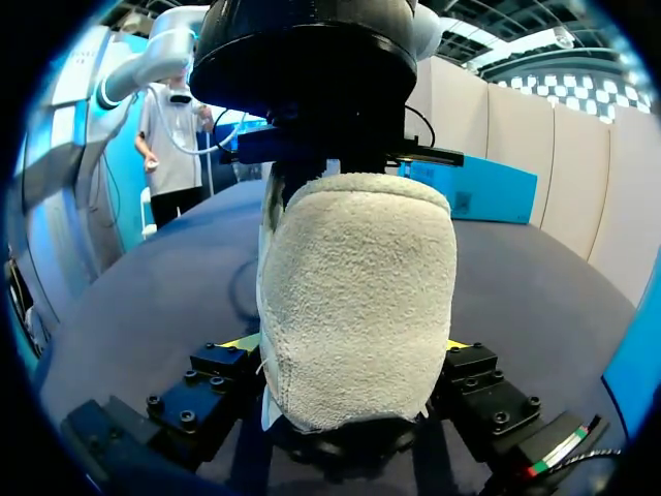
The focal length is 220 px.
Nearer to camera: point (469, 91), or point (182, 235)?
Point (182, 235)
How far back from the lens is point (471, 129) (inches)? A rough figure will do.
Approx. 63 inches
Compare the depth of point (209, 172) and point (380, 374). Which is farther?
Point (209, 172)
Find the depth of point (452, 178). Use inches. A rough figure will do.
Approx. 15 inches
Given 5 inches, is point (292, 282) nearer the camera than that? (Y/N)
Y
